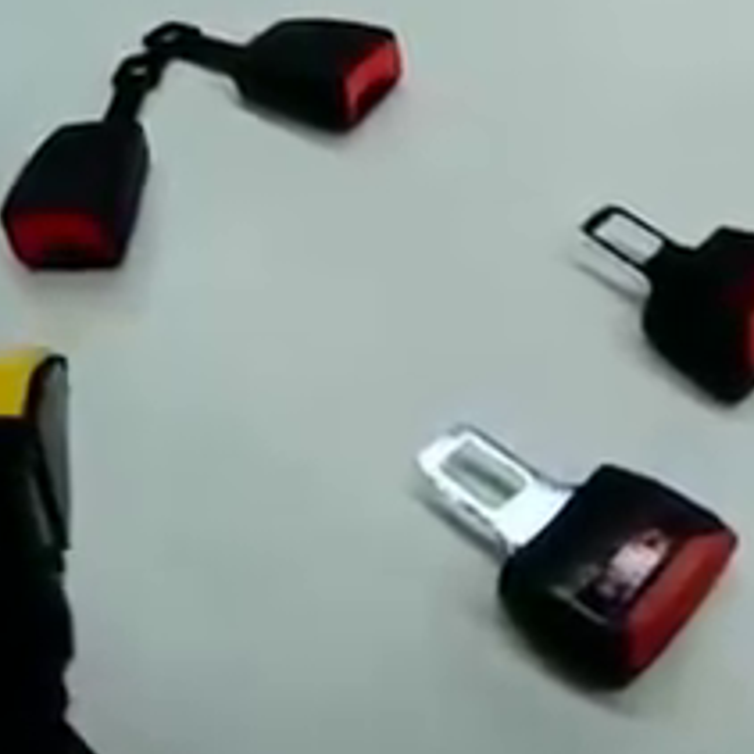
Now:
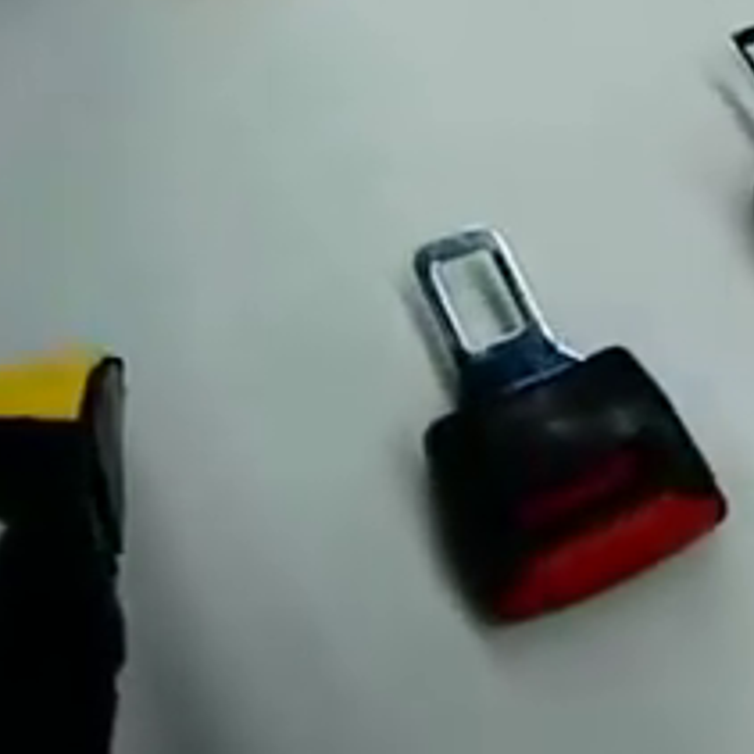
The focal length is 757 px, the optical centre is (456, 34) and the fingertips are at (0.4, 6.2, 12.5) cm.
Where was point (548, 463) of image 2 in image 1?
[602, 562]
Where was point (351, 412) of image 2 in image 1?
[405, 591]
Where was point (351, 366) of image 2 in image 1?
[391, 559]
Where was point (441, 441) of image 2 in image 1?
[507, 582]
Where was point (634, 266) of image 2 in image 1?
[576, 412]
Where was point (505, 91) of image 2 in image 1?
[417, 319]
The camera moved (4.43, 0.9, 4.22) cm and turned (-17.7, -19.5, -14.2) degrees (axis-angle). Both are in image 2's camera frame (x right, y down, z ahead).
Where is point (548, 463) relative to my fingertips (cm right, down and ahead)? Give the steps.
In image 1: (602, 562)
Lens distortion: too large to triangulate
Depth by eye ≈ 11.9 cm
Right of the camera ≈ 1.6 cm
Down from the camera ≈ 7.7 cm
Offset = (right, down, depth) - fingertips = (1.6, 7.7, 11.9) - (0.4, 6.2, 12.5) = (1.2, 1.5, -0.6) cm
If I closed now, would that point be between the fingertips? maybe
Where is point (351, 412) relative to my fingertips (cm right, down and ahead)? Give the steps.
In image 1: (405, 591)
Lens distortion: too large to triangulate
Depth by eye ≈ 15.3 cm
Right of the camera ≈ -2.3 cm
Down from the camera ≈ 8.4 cm
Offset = (right, down, depth) - fingertips = (-2.3, 8.4, 15.3) - (0.4, 6.2, 12.5) = (-2.7, 2.2, 2.8) cm
If I closed now, would that point be between the fingertips? no
